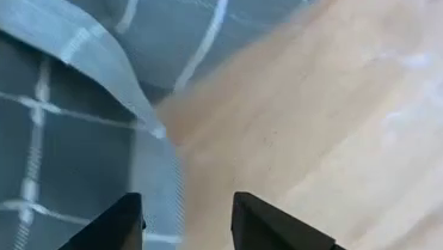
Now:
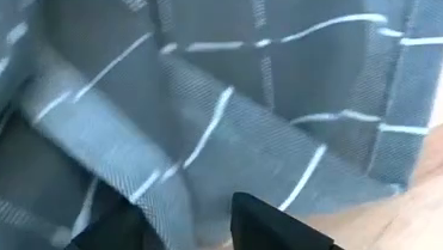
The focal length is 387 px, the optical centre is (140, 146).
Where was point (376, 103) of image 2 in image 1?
out of view
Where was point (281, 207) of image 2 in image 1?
[207, 36]
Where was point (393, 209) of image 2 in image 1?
[318, 31]
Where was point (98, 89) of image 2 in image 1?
out of view
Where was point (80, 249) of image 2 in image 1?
on the gripper
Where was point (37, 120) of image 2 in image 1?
out of view
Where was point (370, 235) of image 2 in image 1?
[303, 58]
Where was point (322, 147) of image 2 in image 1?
out of view
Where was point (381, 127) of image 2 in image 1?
out of view
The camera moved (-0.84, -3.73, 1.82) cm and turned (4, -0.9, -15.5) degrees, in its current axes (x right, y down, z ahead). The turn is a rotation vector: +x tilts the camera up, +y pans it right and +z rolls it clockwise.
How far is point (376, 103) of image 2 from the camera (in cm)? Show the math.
In image 1: out of view, so can't triangulate
Depth by eye ≈ 12.7 cm
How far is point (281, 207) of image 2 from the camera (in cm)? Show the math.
In image 1: (207, 36)
Lens distortion: small
Without the rotation = (207, 36) rotated by (-4, 0.9, 15.5) degrees = (235, 86)
Shift in y = 86 - 207 = -121 px
Pixels from centre = 86 - 146 = -60 px
Depth = (focal length * move down - pixels from centre * move ahead) / shift = (387 * (-3.73) - (-60) * 1.82) / (-121) = (-1443.51 - (-109.2)) / (-121) = -1334.31 / (-121) = 11.0 cm
